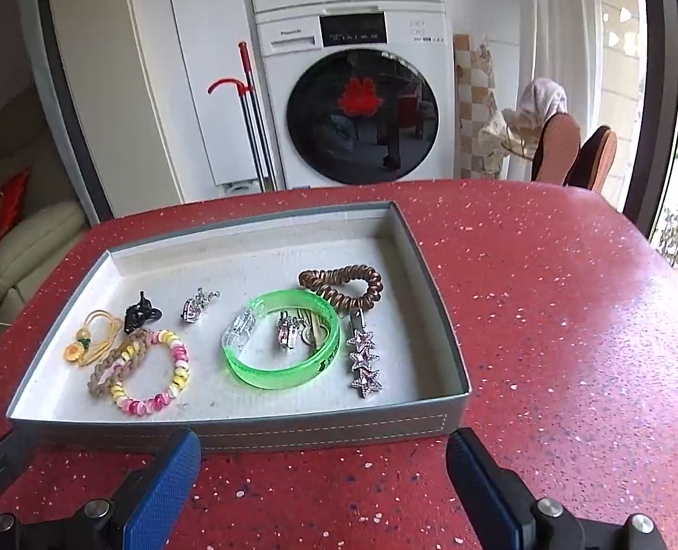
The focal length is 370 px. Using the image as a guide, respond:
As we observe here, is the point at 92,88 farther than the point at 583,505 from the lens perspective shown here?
Yes

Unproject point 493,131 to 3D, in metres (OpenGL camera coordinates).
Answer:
(0.433, 0.420, -0.910)

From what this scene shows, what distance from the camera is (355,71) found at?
1041 millimetres

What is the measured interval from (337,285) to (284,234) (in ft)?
0.284

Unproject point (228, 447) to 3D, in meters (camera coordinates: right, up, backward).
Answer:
(-0.058, -0.089, -0.169)

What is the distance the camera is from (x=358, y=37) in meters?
0.972

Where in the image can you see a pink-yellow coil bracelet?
(157, 375)

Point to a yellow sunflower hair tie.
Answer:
(92, 342)

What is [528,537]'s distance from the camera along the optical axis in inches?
2.17

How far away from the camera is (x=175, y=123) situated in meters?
0.982

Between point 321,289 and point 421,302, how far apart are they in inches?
2.70

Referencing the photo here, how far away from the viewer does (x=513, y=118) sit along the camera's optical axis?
902mm

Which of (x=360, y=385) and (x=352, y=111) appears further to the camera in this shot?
(x=352, y=111)

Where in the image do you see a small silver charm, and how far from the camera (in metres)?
(198, 305), 0.263 metres

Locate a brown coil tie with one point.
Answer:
(341, 286)

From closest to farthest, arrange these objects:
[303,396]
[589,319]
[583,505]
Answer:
[583,505] → [303,396] → [589,319]

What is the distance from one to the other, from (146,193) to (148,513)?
1.113m

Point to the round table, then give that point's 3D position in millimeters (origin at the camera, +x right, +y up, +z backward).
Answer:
[598,348], at (188, -43, -210)

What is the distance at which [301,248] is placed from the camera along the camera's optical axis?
0.334m

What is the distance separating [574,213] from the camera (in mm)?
371

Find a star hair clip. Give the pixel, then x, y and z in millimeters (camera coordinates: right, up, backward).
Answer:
[364,363], at (15, -51, -206)

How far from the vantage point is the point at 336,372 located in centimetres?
21.1

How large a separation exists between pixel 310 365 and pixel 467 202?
0.945 ft
